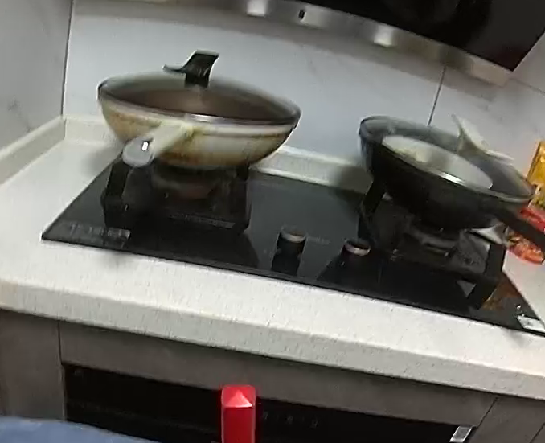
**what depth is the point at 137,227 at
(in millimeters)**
677 millimeters or so.

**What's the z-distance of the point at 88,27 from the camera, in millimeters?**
Maybe 951 millimeters.

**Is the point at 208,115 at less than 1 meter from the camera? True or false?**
true

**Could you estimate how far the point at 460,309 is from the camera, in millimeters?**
Roughly 677 millimeters.

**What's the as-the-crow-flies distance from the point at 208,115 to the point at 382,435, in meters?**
I get 0.514 meters.

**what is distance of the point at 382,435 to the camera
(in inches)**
The point at 382,435 sits about 24.9 inches away.

